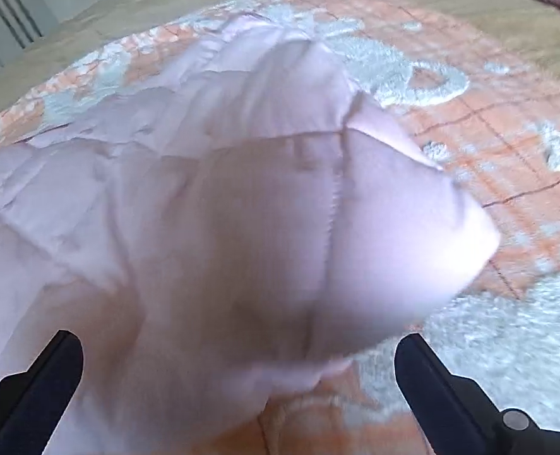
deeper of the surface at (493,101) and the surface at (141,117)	The surface at (493,101).
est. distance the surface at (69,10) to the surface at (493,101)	272.3 centimeters.
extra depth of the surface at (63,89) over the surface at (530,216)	40.1 centimeters.
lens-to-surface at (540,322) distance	15.2 centimeters.
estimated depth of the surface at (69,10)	202.8 centimeters.
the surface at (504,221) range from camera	19.7 centimeters.
